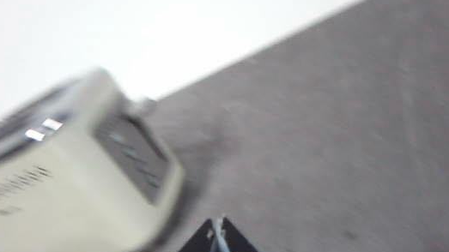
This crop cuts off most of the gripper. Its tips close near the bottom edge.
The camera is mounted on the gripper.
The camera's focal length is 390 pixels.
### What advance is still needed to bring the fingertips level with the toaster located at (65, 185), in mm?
231 mm or so.

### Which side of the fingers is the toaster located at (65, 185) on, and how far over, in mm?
145 mm to the left to line up with the toaster located at (65, 185).

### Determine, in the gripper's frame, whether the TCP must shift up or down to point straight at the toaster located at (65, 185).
In the gripper's own frame, pointing straight at the toaster located at (65, 185) requires the gripper to move down.

